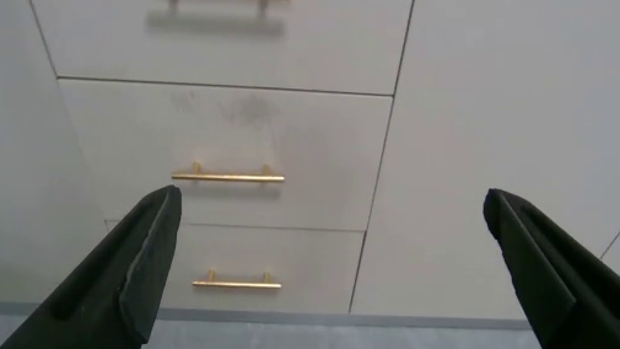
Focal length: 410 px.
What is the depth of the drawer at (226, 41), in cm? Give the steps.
Real size ≈ 40.4 cm
Endpoints: (46, 41), (403, 41)
Size in the image = 403 - 46 = 357 px
Depth = focal length · real size / size in the image = 410 · 40.4 / 357 = 46.4 cm
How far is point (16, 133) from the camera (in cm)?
53.2
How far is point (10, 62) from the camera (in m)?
0.47
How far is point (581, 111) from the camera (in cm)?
52.1
